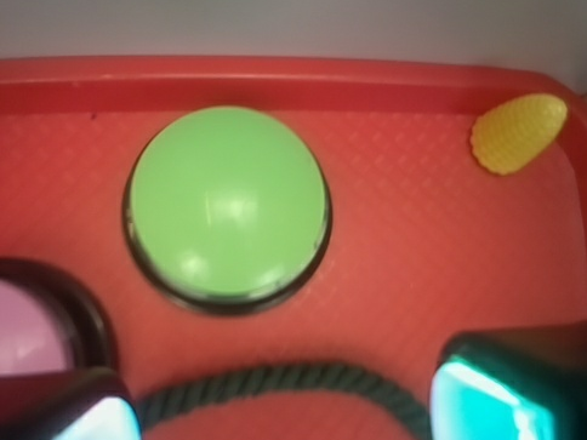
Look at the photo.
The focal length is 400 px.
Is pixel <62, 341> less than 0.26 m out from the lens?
yes
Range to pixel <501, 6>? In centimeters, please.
I'd estimate 15.4 cm.
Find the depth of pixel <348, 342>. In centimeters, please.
The camera is 17.6 cm from pixel <348, 342>.
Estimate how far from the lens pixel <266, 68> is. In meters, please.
It's 0.177 m away.
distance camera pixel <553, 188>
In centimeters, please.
20.7 cm from the camera.
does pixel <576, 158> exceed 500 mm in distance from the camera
no
